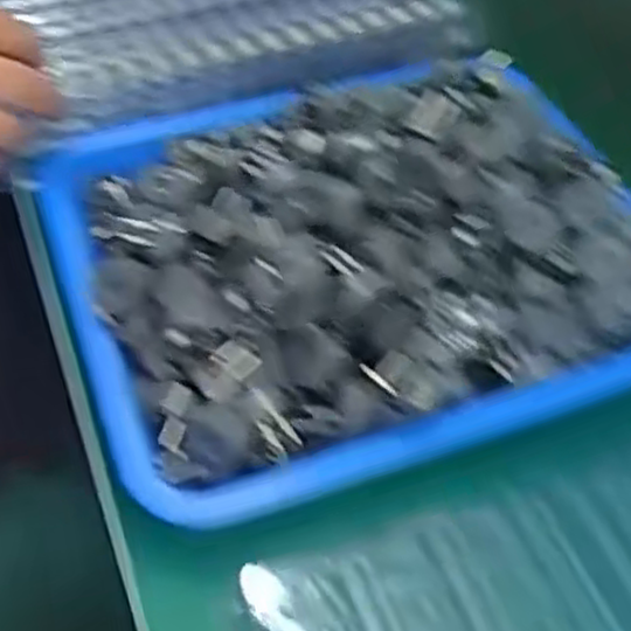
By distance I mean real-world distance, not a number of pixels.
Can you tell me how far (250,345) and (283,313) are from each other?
0.021m

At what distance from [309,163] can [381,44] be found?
172 millimetres

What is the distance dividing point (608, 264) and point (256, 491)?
21.8 centimetres

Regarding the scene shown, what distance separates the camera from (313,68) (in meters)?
0.572

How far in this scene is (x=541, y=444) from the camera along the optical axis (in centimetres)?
40.5

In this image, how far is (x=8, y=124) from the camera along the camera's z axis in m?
0.485

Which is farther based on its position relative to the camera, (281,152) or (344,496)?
(281,152)

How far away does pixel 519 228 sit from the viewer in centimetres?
45.1

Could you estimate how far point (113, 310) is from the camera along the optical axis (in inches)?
16.60

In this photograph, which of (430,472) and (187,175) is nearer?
(430,472)

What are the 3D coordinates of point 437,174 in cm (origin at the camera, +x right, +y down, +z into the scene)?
(6.4, -7.4, 44.8)

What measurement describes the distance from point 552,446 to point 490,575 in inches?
2.58

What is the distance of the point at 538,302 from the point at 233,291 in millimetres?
160

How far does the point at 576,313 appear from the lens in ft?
1.463

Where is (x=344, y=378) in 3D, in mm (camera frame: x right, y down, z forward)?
(13, 29, 405)

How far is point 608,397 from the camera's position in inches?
16.65

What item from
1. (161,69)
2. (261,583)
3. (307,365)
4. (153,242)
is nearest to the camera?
(261,583)

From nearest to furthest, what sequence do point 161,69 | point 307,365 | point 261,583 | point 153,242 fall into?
1. point 261,583
2. point 307,365
3. point 153,242
4. point 161,69

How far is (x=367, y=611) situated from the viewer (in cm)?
37.0

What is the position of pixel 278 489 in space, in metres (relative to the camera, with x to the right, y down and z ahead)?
(-0.016, 0.075, 0.384)

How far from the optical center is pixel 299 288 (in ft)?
1.315

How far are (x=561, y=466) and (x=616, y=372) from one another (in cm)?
6.6

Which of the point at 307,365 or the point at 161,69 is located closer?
the point at 307,365
